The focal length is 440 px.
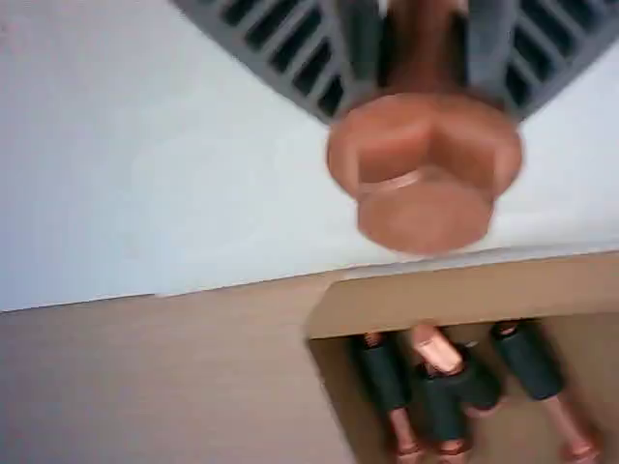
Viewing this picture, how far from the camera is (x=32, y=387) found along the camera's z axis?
0.872 ft

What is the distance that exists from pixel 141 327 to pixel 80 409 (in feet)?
0.191

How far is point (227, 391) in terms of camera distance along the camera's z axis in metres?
0.294

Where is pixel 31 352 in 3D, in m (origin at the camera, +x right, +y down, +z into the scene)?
(-0.165, 0.078, 0.273)

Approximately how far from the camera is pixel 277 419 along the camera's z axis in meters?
0.295

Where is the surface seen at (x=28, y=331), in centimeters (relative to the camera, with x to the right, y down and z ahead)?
(-17.0, 6.6, 27.7)

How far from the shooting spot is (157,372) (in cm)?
28.8

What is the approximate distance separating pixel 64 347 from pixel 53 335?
1.0 cm

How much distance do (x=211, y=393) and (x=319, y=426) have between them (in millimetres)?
77

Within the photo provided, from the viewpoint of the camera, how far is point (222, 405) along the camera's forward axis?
0.290m

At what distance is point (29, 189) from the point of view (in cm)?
29.2

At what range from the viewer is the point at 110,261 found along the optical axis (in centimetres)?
29.5

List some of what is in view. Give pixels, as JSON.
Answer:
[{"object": "bolt", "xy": [423, 174]}]

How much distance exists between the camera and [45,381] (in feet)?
0.883
